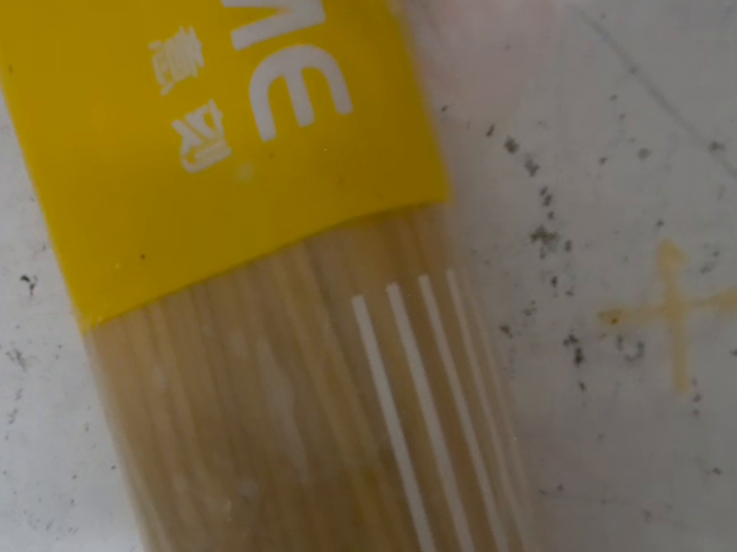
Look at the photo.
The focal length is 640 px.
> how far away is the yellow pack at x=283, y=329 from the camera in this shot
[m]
about 0.101 metres
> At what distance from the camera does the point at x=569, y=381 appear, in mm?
about 132 millimetres
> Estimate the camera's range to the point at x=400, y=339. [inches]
about 3.9 inches
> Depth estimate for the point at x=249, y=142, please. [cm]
about 10.2 centimetres
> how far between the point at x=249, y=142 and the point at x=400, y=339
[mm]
about 37 millimetres
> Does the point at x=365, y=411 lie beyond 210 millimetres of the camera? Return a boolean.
false
